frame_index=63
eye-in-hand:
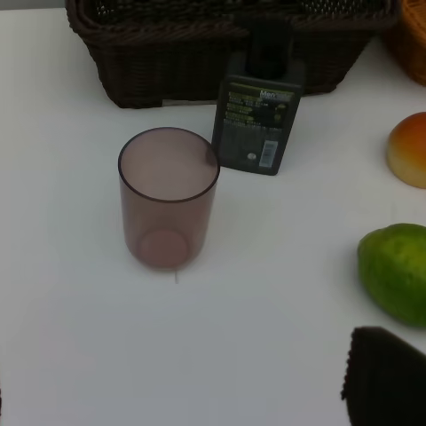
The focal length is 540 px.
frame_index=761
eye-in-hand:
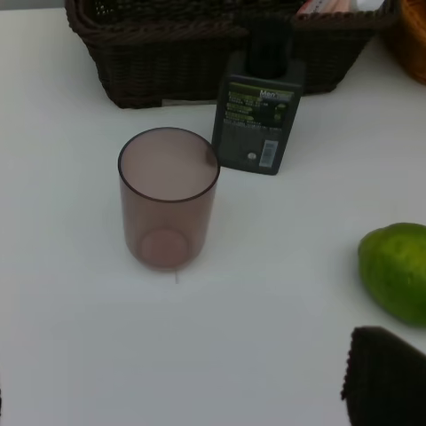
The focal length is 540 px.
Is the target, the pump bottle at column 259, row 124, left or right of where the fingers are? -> right
